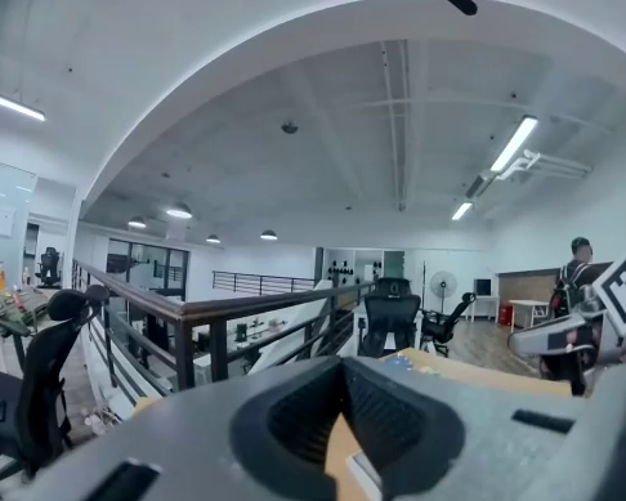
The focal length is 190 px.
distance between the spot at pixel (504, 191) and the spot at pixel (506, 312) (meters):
3.18
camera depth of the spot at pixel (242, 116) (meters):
2.72
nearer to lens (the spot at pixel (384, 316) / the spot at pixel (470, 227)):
spot at pixel (384, 316)
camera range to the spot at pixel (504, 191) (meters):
3.13
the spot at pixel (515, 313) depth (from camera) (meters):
3.11
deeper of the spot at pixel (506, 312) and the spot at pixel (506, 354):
spot at pixel (506, 312)
